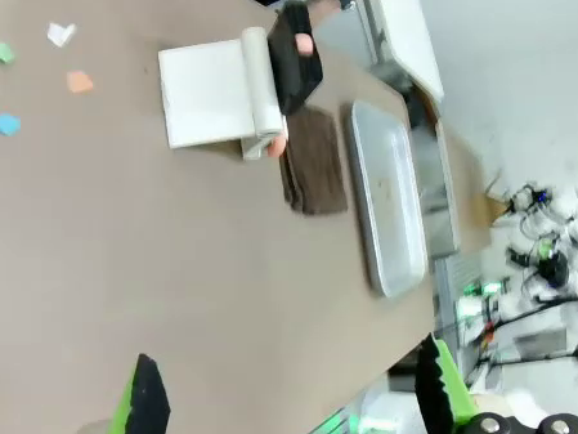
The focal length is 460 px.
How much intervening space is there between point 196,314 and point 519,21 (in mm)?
3820

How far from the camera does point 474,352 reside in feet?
7.646

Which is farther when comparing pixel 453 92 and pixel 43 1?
pixel 453 92

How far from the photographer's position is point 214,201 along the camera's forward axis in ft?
1.605

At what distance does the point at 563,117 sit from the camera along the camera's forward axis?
3408mm

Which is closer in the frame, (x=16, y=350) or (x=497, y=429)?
(x=497, y=429)

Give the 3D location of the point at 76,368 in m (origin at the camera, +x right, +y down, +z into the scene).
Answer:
(-0.163, 0.115, 0.317)

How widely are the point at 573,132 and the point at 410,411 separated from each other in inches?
133.55

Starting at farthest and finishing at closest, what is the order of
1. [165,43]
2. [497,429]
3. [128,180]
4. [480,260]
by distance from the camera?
[480,260] > [165,43] > [128,180] > [497,429]

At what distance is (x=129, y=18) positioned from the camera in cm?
41.8

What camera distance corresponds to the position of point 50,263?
1.035ft

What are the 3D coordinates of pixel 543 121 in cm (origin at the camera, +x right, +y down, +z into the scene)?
(216.7, -83.3, 350.5)

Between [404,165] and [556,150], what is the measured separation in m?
3.147

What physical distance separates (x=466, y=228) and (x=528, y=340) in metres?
1.024

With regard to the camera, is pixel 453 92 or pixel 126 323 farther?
pixel 453 92

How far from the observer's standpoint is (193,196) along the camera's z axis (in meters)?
0.462

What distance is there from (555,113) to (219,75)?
3.871 m

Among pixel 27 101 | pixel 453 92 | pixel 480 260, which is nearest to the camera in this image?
pixel 27 101

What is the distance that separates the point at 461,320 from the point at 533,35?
271.4 centimetres

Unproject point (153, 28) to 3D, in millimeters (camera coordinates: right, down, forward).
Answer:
(-139, -198, 446)

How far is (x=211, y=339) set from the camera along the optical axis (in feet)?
1.475

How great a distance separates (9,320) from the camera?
0.914ft

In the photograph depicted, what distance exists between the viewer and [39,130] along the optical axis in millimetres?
322
